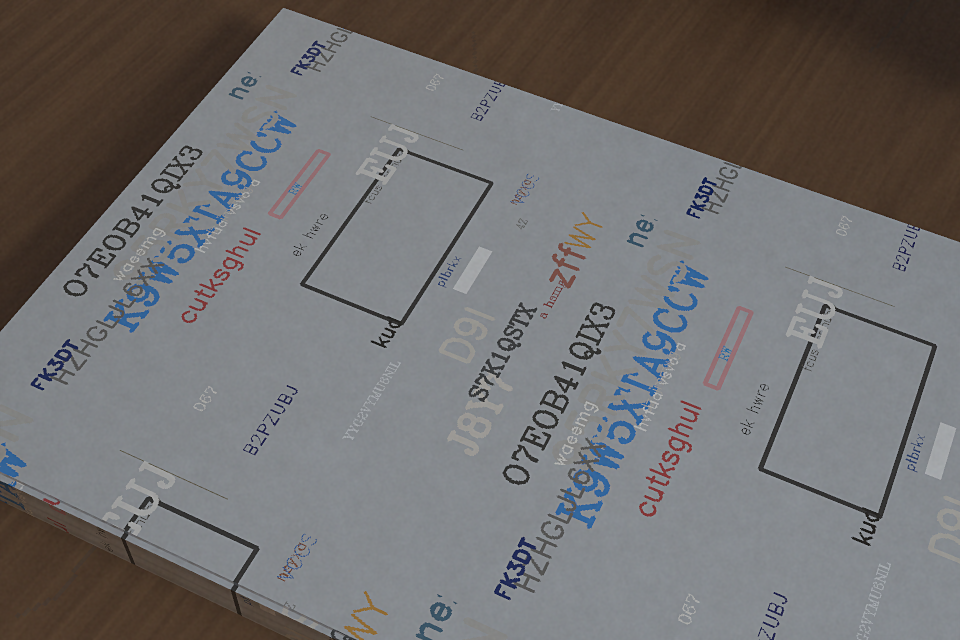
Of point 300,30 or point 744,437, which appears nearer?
point 744,437

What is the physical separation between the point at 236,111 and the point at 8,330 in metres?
0.07

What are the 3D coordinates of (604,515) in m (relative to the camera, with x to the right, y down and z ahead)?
(0.020, 0.032, 0.210)

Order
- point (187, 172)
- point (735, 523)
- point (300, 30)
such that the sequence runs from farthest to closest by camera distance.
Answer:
1. point (300, 30)
2. point (187, 172)
3. point (735, 523)

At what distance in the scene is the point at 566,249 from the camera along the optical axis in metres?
0.24

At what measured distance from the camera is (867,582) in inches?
8.06

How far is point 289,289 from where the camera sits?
0.24 meters

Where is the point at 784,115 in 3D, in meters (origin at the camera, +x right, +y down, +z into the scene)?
(0.066, -0.044, 0.281)

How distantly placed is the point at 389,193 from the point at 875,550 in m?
0.11

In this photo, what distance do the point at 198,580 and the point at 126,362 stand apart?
4.3cm

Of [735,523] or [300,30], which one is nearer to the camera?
[735,523]

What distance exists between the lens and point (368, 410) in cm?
22.1

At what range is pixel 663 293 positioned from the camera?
0.24 metres

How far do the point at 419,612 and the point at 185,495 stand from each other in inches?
1.70

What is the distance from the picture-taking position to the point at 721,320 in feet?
0.77

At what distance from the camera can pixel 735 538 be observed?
0.21 m

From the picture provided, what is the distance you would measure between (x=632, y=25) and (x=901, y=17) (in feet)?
0.21

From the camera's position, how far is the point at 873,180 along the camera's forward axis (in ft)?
0.89

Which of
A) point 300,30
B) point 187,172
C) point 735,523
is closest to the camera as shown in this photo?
point 735,523

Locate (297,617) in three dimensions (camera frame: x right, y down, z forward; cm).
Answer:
(-2.8, 4.6, 20.0)

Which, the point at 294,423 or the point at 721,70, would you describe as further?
the point at 721,70

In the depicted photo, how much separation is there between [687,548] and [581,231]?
6.7cm

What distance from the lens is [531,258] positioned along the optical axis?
24.2cm
